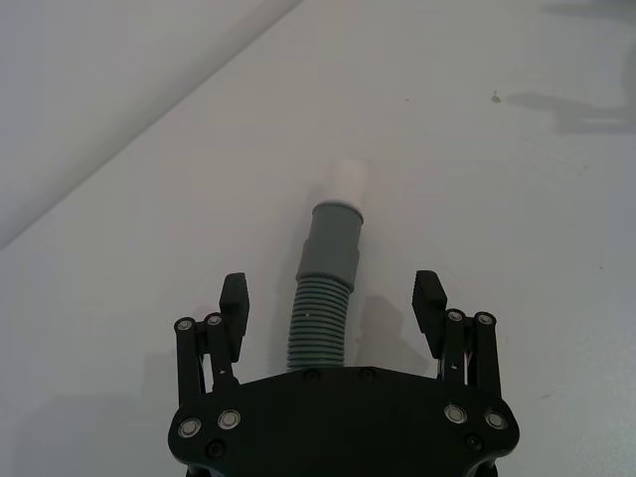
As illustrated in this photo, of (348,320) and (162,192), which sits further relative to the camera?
(162,192)

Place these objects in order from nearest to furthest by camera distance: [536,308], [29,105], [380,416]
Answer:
[380,416], [536,308], [29,105]

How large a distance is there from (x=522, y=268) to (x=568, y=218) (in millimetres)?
39

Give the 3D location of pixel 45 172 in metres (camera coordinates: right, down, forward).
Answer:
(-0.157, -0.039, 0.224)

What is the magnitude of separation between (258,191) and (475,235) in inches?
4.42

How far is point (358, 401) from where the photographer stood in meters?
0.10

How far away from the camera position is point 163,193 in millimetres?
209

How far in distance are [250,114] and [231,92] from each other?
25 mm

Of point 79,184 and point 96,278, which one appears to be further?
point 79,184

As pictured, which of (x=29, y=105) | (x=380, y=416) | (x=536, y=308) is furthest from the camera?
(x=29, y=105)

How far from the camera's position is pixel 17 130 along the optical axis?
21.0 centimetres

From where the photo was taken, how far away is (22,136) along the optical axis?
8.37 inches

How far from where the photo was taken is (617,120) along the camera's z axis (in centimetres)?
21.8

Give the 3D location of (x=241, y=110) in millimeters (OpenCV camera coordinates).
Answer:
(-46, -79, 239)

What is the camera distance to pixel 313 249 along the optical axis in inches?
6.22

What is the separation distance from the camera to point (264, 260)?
189 millimetres

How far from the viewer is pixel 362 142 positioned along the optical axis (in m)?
0.22

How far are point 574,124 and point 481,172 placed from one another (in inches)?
2.61

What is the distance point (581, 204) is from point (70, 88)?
282mm

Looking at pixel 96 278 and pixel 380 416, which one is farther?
pixel 96 278

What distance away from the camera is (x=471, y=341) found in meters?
0.13

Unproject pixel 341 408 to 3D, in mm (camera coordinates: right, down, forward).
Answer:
(6, 41, 95)

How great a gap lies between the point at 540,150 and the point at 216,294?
0.614 ft
